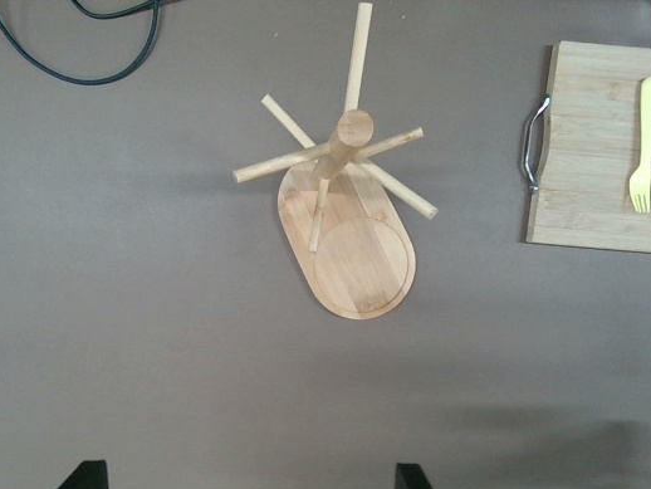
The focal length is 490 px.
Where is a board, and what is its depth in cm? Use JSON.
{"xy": [581, 208], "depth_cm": 60.1}
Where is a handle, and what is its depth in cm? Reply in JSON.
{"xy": [547, 99], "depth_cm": 58.7}
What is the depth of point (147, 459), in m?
0.653
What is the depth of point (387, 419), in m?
0.650
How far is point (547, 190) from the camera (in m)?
0.598
